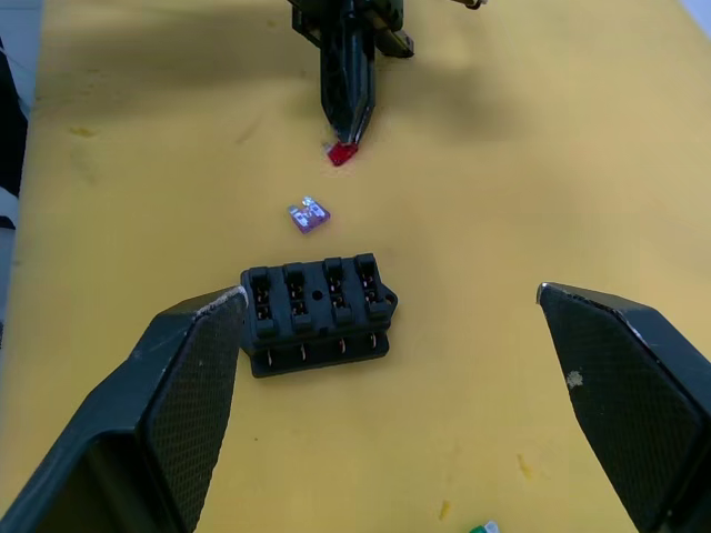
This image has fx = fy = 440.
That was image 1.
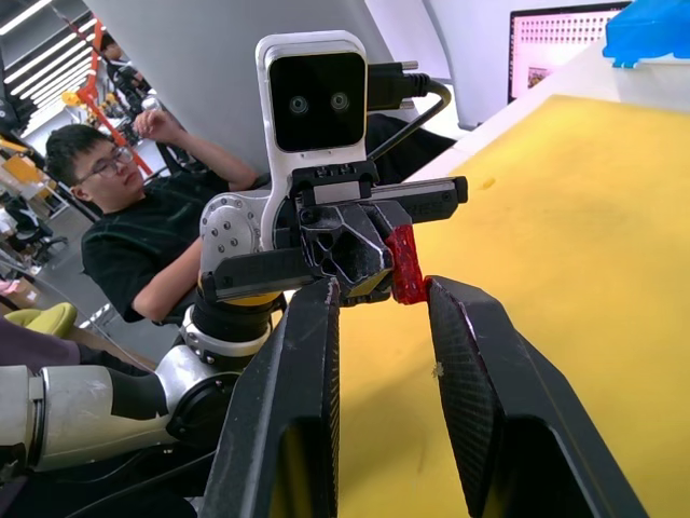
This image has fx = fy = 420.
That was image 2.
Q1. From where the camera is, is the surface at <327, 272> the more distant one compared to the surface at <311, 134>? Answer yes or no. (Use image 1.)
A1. no

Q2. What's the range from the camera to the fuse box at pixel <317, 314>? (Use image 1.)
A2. 19 cm.

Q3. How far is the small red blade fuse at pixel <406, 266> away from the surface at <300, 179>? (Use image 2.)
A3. approx 9 cm

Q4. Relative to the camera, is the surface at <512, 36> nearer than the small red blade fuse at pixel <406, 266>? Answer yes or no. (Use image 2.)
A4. no

